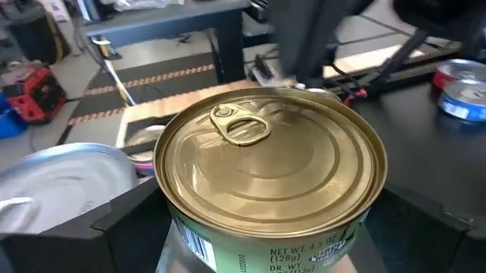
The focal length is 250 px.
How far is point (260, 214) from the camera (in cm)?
7.6
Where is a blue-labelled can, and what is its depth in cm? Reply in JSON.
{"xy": [463, 98], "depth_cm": 41.4}
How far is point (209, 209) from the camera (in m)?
0.078
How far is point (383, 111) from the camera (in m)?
0.463
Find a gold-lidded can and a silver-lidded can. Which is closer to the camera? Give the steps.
Gold-lidded can: pixel (270, 156), depth ≈ 9.4 cm
Silver-lidded can: pixel (71, 177), depth ≈ 12.2 cm
Compare the depths: 9.4 < 12.2
Answer: gold-lidded can
